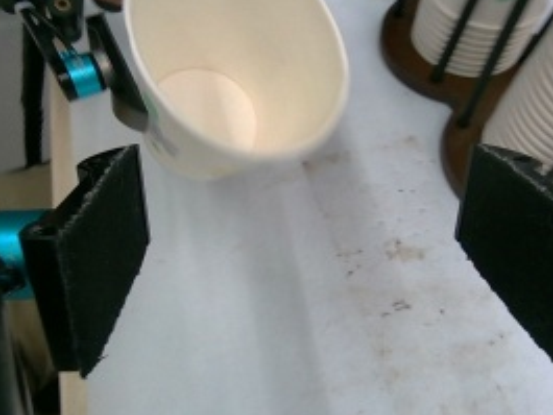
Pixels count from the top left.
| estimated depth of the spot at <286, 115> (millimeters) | 200 |
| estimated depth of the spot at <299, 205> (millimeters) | 265 |
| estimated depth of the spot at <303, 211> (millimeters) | 263 |
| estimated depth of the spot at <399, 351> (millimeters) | 227 |
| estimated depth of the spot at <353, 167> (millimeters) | 277 |
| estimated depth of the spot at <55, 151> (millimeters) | 286 |
